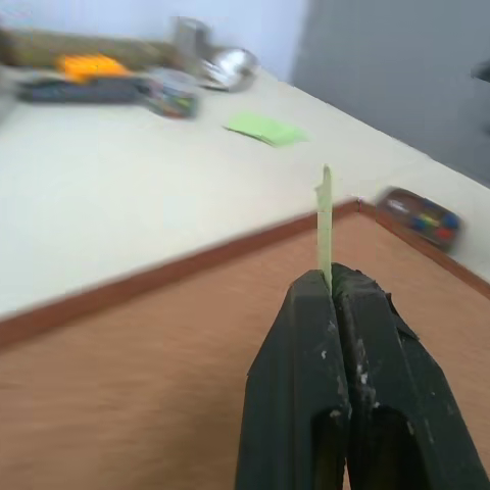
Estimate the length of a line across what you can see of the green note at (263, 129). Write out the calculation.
Actual span ≈ 9.2 cm
Opposite edges: (231, 119), (298, 140)
Span in the image = √((298 - 231)² + (140 - 119)²) = 70 px
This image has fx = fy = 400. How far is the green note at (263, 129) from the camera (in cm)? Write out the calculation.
Depth = focal length × actual span / span in the image = 400 × 9.2 / 70 = 52.6 cm
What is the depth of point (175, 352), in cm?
19.9
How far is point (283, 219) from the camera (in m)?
0.355
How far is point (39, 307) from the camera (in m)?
0.195
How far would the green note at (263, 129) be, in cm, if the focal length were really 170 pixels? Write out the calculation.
Depth = focal length × actual span / span in the image = 170 × 9.2 / 70 = 22.3 cm
